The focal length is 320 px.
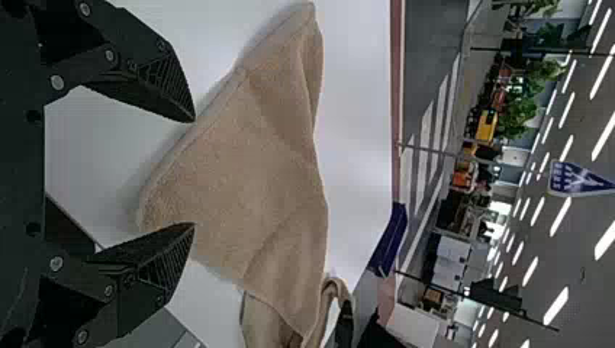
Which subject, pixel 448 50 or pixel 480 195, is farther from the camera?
pixel 480 195

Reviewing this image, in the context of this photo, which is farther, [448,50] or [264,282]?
[448,50]

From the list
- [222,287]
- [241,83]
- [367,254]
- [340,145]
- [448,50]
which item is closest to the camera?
[241,83]

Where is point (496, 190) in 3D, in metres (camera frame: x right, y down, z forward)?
(5.467, 0.523, 9.021)

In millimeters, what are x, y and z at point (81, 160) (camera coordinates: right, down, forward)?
(-159, -9, 219)

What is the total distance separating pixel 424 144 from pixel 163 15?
523.7 cm

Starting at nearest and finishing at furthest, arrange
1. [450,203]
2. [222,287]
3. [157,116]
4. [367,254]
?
1. [157,116]
2. [222,287]
3. [367,254]
4. [450,203]

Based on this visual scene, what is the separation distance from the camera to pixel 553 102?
919.1 centimetres

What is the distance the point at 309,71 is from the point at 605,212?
21.121 feet

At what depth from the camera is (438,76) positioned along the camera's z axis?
16.011 ft

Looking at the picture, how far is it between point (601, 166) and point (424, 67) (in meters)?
4.155

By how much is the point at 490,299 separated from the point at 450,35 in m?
4.071

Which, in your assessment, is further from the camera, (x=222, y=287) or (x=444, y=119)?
(x=444, y=119)

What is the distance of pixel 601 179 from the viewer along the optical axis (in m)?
2.840

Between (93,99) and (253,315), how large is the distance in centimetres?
34.0

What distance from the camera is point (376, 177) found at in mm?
768

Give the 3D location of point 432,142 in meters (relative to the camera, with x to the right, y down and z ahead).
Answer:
(2.243, -0.535, 5.614)

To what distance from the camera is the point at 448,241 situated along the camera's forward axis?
836.4cm

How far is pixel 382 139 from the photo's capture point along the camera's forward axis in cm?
74.1

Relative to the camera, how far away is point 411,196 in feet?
17.141

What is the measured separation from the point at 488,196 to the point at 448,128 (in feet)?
11.938

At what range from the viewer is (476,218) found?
885.4cm

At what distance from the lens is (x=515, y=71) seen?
30.628 feet
